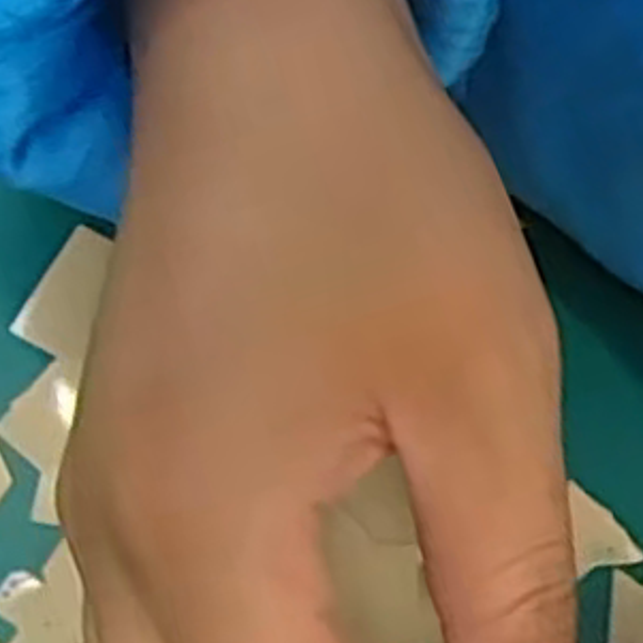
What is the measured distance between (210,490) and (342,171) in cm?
4.6

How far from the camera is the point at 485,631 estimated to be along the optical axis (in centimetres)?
18.7

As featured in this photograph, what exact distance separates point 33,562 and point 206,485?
123 millimetres

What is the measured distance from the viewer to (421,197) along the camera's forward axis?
0.181m

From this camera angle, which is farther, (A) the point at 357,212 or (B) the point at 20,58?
(B) the point at 20,58

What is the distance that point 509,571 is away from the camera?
7.30 inches

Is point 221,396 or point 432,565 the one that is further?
point 432,565

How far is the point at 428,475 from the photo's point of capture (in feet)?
0.611

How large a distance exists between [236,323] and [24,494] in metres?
0.127

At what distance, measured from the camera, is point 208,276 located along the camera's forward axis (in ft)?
0.557

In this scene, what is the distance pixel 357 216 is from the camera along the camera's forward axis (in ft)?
0.579

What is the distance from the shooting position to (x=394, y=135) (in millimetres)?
182

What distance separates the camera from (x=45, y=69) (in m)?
0.212

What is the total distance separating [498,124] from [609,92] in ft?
0.115

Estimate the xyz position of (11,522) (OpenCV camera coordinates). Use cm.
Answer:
(-6.4, 4.1, 27.7)

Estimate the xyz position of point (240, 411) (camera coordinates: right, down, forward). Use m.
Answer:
(-0.010, 0.011, 0.167)

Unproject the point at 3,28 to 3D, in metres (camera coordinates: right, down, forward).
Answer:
(-0.049, -0.045, 0.199)

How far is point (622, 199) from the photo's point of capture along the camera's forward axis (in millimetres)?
262

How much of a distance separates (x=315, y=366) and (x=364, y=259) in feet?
0.053
